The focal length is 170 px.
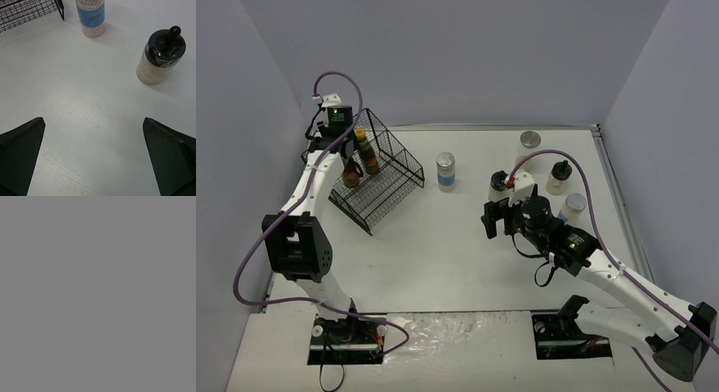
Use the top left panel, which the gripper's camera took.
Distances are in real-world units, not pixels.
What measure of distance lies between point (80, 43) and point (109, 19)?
0.100 m

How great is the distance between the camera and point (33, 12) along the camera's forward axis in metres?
0.439

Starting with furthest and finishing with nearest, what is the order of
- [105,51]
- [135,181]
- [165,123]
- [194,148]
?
1. [105,51]
2. [165,123]
3. [135,181]
4. [194,148]

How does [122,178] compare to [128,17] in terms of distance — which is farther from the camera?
[128,17]

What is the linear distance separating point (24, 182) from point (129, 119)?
10.60 inches

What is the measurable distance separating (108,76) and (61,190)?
25.6 centimetres

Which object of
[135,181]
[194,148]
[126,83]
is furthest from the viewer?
[126,83]

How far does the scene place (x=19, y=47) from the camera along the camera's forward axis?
0.414 meters

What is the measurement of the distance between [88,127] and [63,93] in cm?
9.6

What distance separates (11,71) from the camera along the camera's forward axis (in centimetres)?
39.7

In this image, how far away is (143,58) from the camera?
31.2cm

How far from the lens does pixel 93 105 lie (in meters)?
0.363

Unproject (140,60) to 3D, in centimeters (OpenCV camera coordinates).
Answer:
(8.6, -7.4, 33.5)

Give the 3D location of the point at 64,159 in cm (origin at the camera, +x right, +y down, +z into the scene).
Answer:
(-7.0, 12.5, 33.5)

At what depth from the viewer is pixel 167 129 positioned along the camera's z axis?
11.0cm

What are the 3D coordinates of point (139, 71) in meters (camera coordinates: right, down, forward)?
(0.088, -0.057, 0.354)

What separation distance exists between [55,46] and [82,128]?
21.4 cm

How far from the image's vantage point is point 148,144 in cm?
13.5

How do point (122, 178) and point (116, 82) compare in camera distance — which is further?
point (116, 82)

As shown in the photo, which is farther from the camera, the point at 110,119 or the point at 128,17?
the point at 128,17

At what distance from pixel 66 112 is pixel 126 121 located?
0.131m

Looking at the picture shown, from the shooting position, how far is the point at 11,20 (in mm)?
436

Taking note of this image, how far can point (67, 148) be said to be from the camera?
1.117 ft
